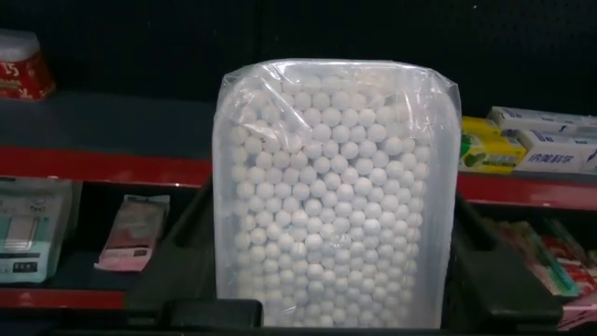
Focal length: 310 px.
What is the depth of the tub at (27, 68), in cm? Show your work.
Actual span ≈ 9.7 cm
Edge pixels: (27, 32), (27, 99)
Span in pixels = 99 - 32 = 67 px
Depth = focal length * actual span / span in pixels = 310 * 9.7 / 67 = 44.9 cm
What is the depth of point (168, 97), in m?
0.518
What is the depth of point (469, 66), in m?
0.653
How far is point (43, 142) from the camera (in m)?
0.398
